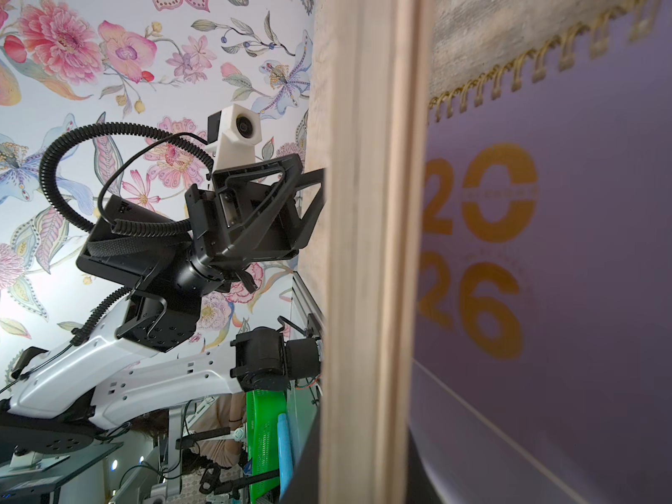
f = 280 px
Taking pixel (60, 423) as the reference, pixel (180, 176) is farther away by 12 inches.
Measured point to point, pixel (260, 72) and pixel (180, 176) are 12 inches apart.
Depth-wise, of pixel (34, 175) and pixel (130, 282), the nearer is pixel (130, 282).
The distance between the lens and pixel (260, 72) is 26 inches.
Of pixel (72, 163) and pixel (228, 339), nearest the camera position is pixel (72, 163).
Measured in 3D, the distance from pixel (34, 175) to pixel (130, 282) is 22 inches.
